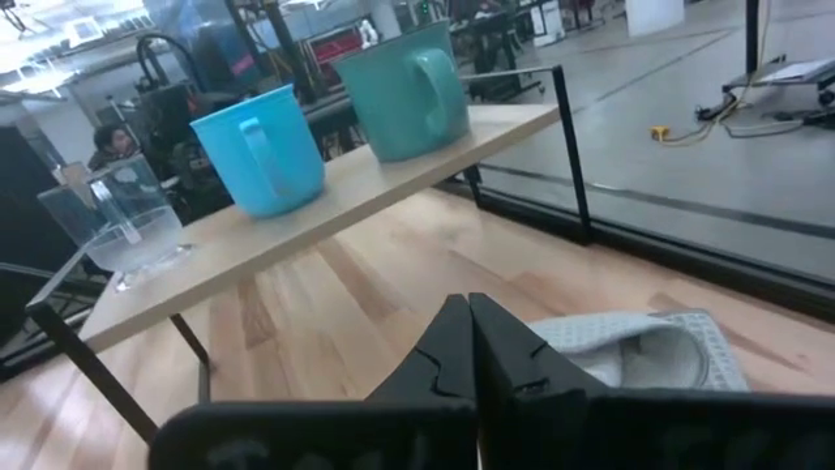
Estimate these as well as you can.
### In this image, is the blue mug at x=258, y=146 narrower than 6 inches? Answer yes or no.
Yes.

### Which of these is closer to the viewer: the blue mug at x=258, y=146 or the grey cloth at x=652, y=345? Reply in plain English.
That's the grey cloth.

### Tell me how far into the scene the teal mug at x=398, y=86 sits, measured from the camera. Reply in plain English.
Somewhere near 13.5 inches.

